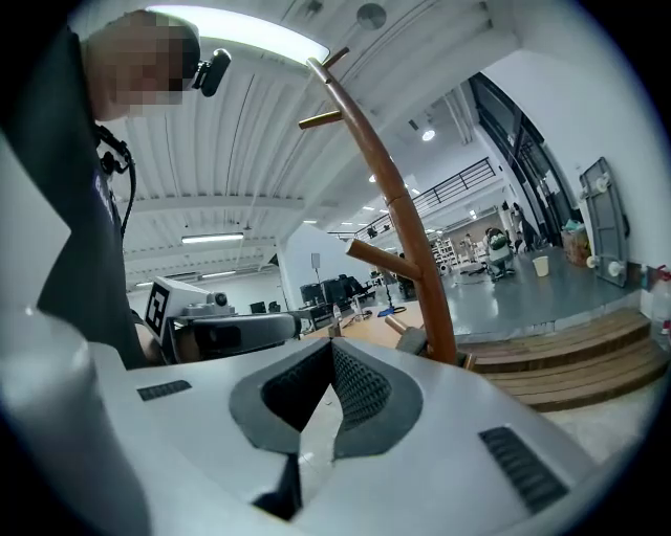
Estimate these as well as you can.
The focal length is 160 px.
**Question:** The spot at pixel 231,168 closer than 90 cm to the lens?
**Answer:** No.

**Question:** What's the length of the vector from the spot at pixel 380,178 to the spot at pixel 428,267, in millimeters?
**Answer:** 122 mm.

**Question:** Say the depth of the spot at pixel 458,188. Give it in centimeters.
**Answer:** 427.1 cm.

